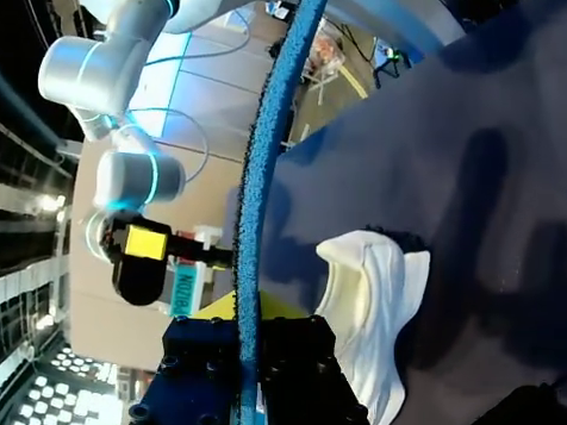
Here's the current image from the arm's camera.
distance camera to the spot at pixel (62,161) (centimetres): 433.8
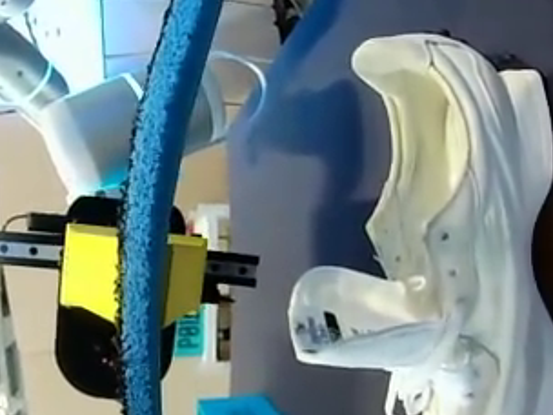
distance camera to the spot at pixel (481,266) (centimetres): 17.0
